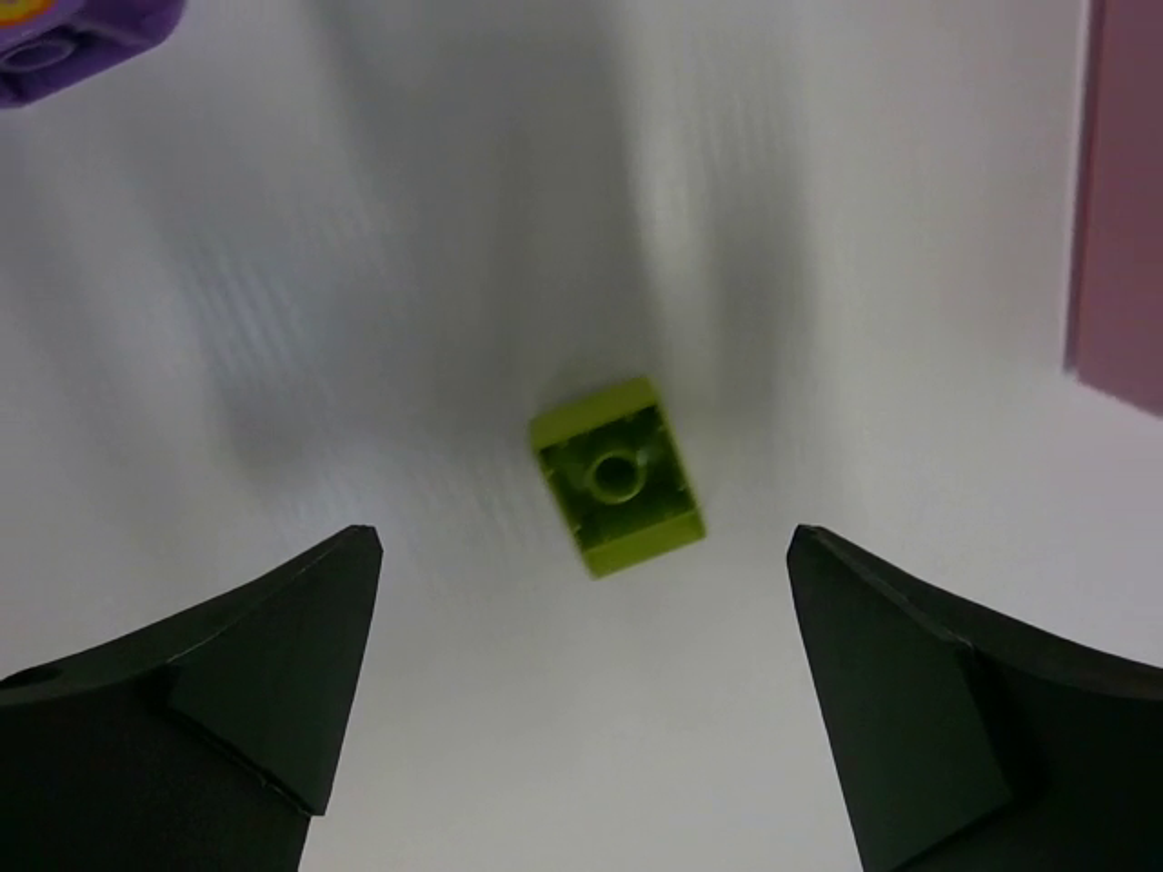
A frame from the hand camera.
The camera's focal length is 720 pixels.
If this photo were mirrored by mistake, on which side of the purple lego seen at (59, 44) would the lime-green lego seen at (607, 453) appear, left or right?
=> left
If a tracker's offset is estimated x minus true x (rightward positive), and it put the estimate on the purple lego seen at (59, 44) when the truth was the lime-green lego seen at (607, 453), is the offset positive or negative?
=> negative
